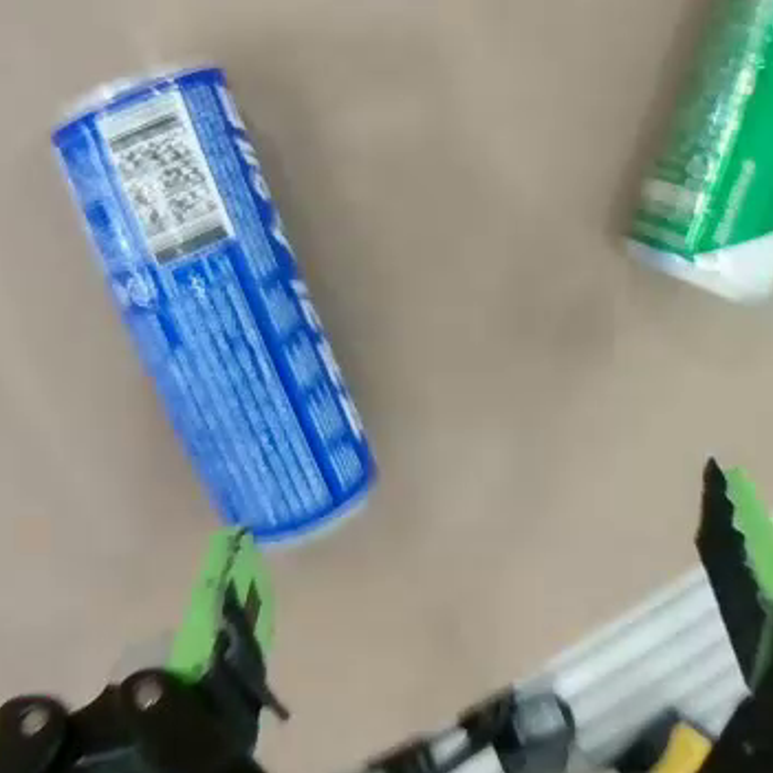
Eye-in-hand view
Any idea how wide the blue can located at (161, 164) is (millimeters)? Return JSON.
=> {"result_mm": 48}
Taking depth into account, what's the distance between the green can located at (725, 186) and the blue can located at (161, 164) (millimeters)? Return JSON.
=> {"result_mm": 158}
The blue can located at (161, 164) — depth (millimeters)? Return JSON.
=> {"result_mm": 190}
